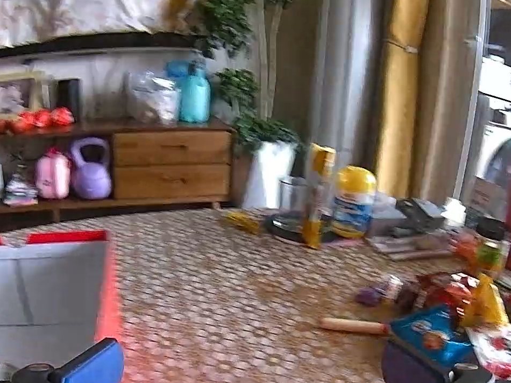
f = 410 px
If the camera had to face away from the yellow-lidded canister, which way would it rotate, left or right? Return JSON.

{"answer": "left"}

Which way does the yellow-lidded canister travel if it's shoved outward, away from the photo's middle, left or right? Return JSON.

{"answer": "right"}

